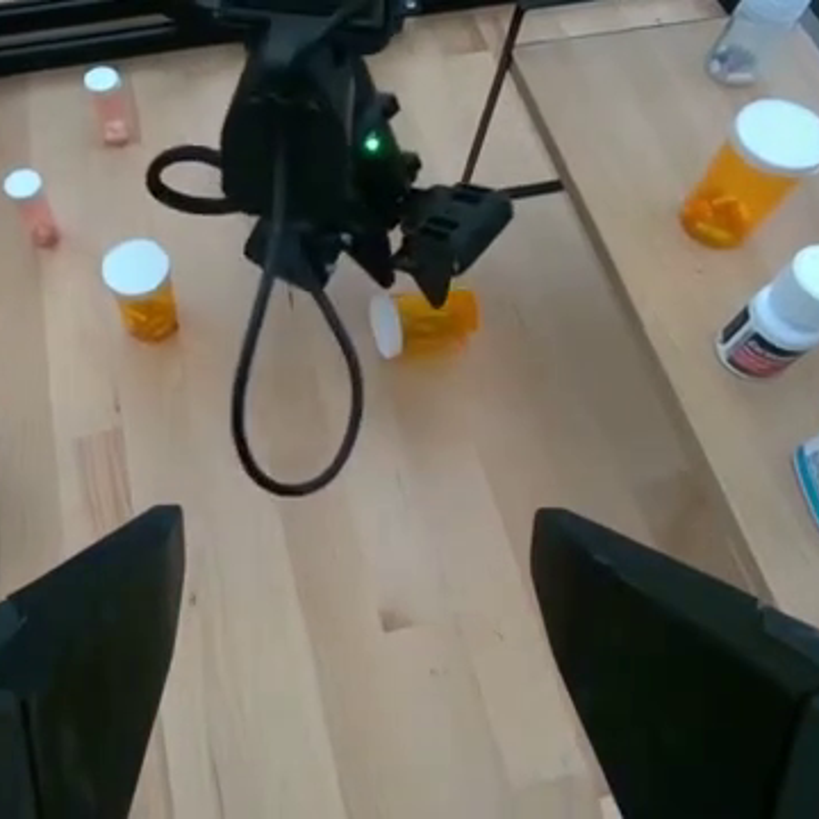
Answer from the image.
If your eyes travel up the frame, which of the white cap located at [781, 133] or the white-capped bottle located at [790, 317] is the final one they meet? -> the white cap
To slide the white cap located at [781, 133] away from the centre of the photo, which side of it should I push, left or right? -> left
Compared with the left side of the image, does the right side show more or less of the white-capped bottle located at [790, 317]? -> more
